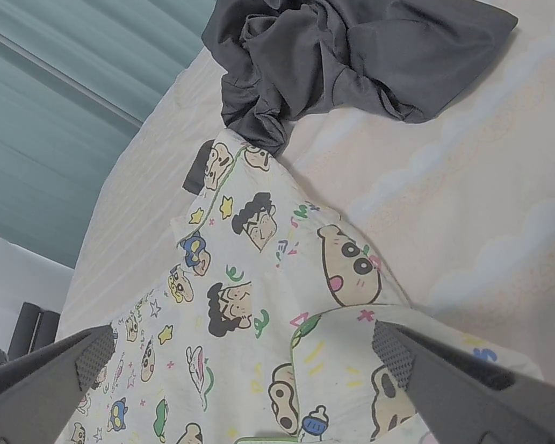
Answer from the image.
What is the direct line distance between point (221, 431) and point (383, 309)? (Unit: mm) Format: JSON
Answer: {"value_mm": 142}
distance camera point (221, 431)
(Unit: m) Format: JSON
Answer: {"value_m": 0.170}
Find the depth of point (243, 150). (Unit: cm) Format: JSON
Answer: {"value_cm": 25.8}
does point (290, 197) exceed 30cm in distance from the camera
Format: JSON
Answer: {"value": false}
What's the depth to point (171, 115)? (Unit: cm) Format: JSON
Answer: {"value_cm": 75.1}
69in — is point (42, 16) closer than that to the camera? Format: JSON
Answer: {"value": true}
